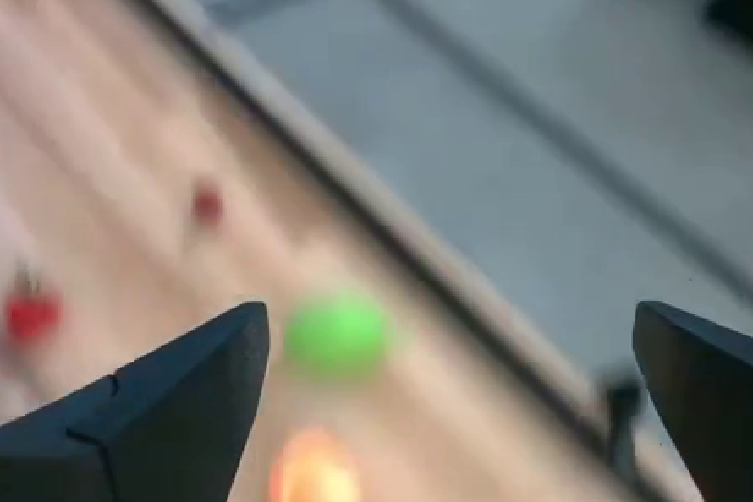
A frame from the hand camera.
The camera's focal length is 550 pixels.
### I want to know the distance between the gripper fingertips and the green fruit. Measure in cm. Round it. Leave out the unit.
26

